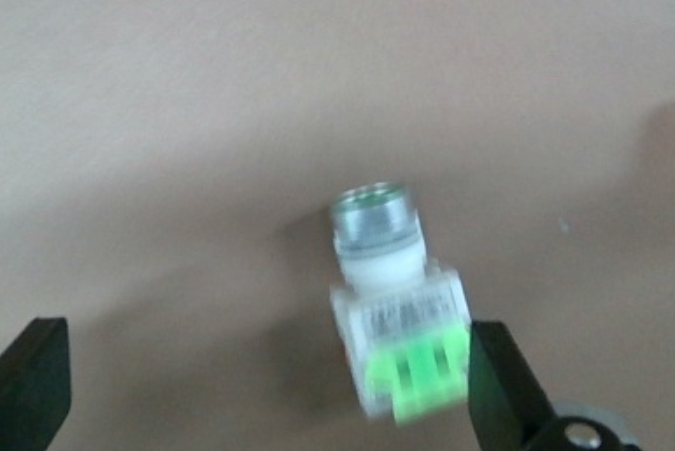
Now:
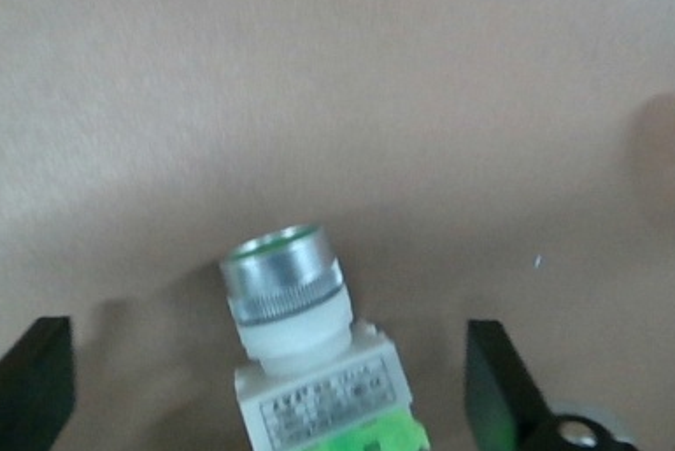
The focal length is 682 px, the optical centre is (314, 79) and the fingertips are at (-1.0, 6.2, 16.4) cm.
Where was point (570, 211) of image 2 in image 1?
[591, 189]
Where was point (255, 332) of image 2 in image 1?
[353, 265]
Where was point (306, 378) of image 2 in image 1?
[394, 300]
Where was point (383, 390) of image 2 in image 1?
[450, 313]
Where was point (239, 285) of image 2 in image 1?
[343, 230]
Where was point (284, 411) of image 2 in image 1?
[378, 322]
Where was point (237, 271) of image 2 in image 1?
[341, 214]
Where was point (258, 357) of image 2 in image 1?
[354, 283]
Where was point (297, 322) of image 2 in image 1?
[388, 260]
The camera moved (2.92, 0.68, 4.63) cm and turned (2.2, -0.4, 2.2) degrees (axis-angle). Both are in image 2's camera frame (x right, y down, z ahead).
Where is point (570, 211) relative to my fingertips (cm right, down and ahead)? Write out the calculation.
Match in image 1: (591, 189)
Lens distortion: small
With the camera's turn undone = (591, 189) rotated by (-2.2, 0.4, -2.2) degrees = (603, 205)
Shift in x = 603 - 570 = 33 px
Pixels from centre = 603 - 314 = 289 px
Depth = (focal length * move right - pixels from centre * move ahead) / shift = (682 * 2.92 - 289 * 4.63) / 33 = (1991.44 - 1338.07) / 33 = 653.37 / 33 = 19.8 cm
Right of the camera = (x - centre x) * depth / focal length = (570 - 314) * 19.8 / 682 = 7.4 cm
Down from the camera = (y - centre y) * depth / focal length = (211 - 79) * 19.8 / 682 = 3.8 cm
Offset = (right, down, depth) - fingertips = (7.4, 3.8, 19.8) - (-1.0, 6.2, 16.4) = (8.4, -2.4, 3.4) cm
If I closed now, would that point be between the fingertips? no
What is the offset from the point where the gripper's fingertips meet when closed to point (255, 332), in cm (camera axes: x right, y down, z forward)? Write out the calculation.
Match in image 1: (353, 265)
Lens distortion: small
With the camera's turn undone = (353, 265) rotated by (-2.2, 0.4, -2.2) degrees = (366, 292)
Shift in x = 366 - 255 = 111 px
Pixels from centre = 366 - 314 = 52 px
Depth = (focal length * move right - pixels from centre * move ahead) / shift = (682 * 2.92 - 52 * 4.63) / 111 = (1991.44 - 240.76) / 111 = 1750.68 / 111 = 15.8 cm
Right of the camera = (x - centre x) * depth / focal length = (255 - 314) * 15.8 / 682 = -1.4 cm
Down from the camera = (y - centre y) * depth / focal length = (332 - 79) * 15.8 / 682 = 5.9 cm
Offset = (right, down, depth) - fingertips = (-1.4, 5.9, 15.8) - (-1.0, 6.2, 16.4) = (-0.4, -0.3, -0.6) cm
If I closed now, would that point be between the fingertips? yes
